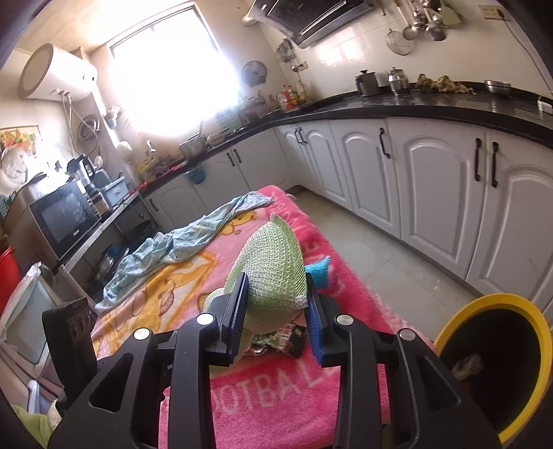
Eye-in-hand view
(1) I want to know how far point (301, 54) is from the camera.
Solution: 1.508 m.
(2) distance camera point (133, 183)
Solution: 1.647 m.
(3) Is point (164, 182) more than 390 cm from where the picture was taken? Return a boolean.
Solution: False
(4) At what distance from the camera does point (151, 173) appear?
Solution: 1.849 m.
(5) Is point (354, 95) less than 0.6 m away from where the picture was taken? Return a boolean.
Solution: False
